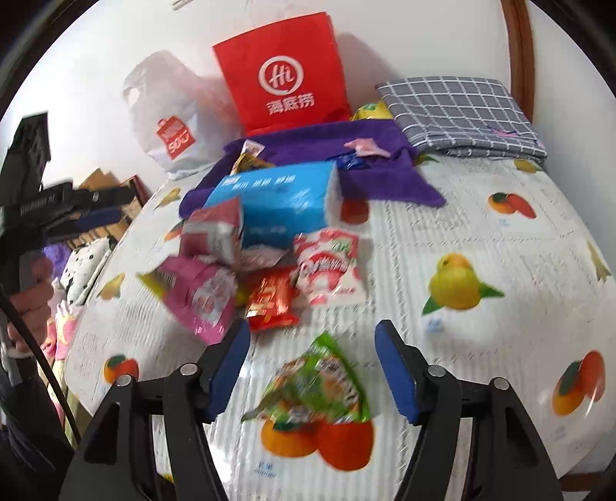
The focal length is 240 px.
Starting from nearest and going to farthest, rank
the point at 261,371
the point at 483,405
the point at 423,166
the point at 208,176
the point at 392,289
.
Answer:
the point at 483,405, the point at 261,371, the point at 392,289, the point at 423,166, the point at 208,176

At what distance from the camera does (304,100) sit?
383mm

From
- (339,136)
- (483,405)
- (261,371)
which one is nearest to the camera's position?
(483,405)

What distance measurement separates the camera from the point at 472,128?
0.313 meters

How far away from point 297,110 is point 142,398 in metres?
0.492

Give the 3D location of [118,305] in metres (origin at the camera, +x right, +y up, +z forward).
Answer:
(-0.300, -0.067, 0.271)

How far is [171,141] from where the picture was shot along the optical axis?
0.429 meters

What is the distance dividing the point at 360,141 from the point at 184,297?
0.334 meters

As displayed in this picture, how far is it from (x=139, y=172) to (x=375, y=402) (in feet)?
3.211

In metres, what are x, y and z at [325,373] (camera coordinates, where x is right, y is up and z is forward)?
(0.008, -0.069, 0.135)

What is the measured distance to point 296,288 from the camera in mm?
212

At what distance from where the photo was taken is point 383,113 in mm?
381

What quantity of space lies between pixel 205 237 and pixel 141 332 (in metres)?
0.164

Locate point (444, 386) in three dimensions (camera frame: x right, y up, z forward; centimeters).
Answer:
(4.4, -4.1, 6.2)

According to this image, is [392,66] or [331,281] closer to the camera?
[331,281]

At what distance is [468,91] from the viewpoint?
0.333m

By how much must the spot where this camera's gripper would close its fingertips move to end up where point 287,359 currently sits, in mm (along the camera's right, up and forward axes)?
(-22, -42, 51)

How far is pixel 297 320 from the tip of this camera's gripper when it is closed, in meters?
0.061

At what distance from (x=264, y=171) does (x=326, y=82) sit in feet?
0.828

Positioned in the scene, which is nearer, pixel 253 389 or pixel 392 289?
pixel 253 389

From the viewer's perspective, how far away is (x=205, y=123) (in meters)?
0.405

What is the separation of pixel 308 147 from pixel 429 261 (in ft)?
1.066

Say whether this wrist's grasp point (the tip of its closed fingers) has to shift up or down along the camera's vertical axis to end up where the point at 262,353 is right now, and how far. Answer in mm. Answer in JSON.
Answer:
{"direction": "down", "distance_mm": 40}

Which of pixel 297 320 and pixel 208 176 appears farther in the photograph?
pixel 208 176

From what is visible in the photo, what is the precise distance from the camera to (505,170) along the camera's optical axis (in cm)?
27.7

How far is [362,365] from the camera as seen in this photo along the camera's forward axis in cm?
16.6

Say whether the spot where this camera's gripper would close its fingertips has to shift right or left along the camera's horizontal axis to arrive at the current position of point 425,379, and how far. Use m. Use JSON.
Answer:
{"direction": "right", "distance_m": 0.038}
